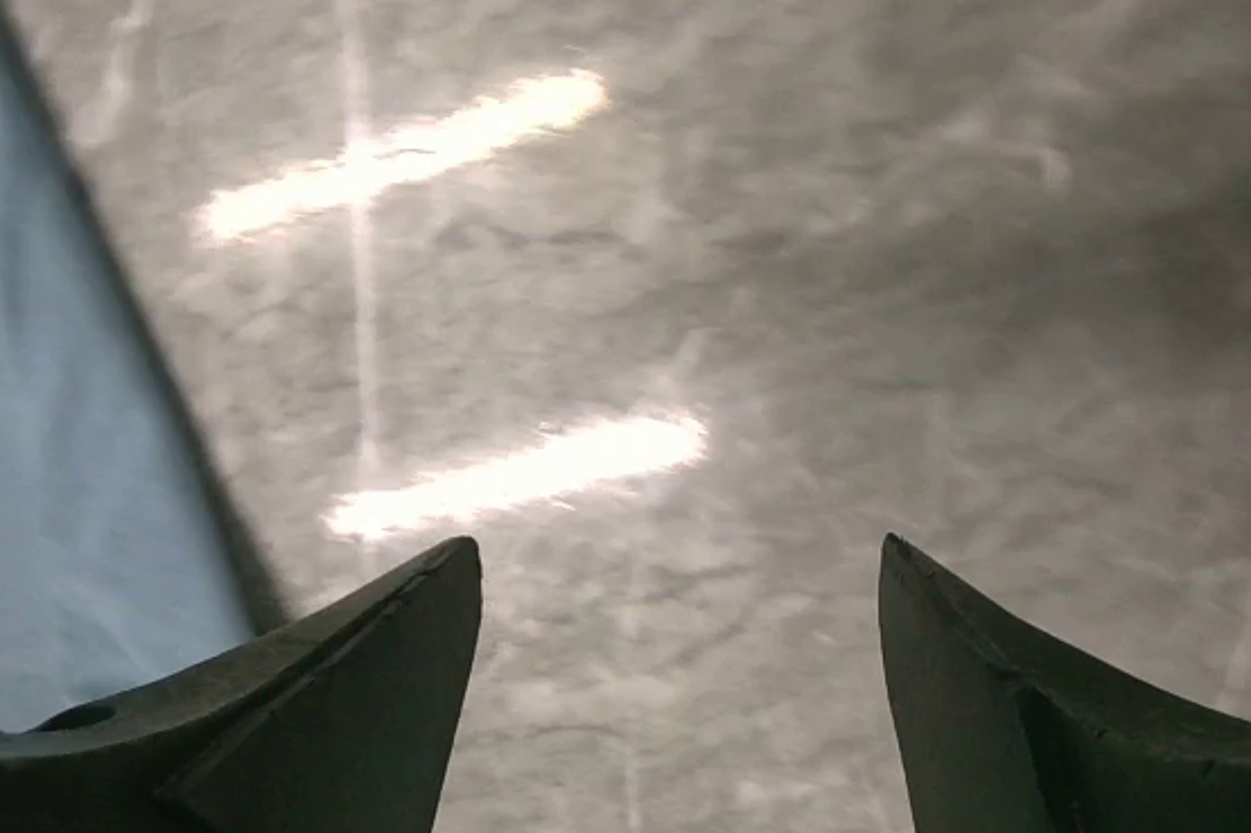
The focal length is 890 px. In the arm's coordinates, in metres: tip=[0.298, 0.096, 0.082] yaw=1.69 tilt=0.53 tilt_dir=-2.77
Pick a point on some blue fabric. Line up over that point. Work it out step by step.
Blue fabric: at (105, 590)
Where the gripper would land: (732, 423)
Gap right in the picture ≈ -0.182 m
Gap up in the picture ≈ -0.057 m
Picture right, in the arm's axes = (cos(yaw), sin(yaw)) = (cos(1.69), sin(1.69)) = (-0.119, 0.993)
Picture up, in the arm's axes = (-sin(yaw), cos(yaw)) = (-0.993, -0.119)
Move = gap right * picture right + gap up * picture up = -0.182 * (-0.119, 0.993) + (-0.057) * (-0.993, -0.119) = (0.078, -0.174) m
Goal = tip + move = (0.298, 0.096) + (0.078, -0.174) = (0.376, -0.078) m
Length of the move = sqrt(0.078^2 + (-0.174)^2) = 0.191 m
Lined up already (within 0.02 m)? 0.191 >= 0.02, so no
